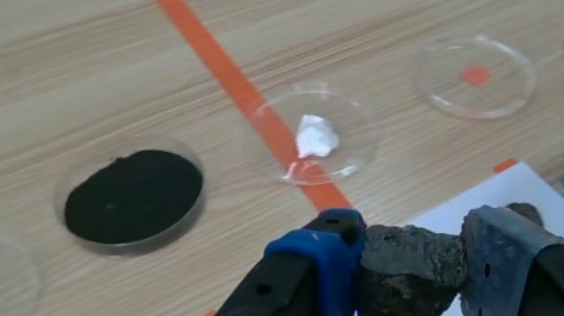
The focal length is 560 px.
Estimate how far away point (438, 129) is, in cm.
38.6
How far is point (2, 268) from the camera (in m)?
0.31
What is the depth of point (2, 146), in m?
0.36
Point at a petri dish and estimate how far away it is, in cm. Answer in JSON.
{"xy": [473, 77], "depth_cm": 42.0}
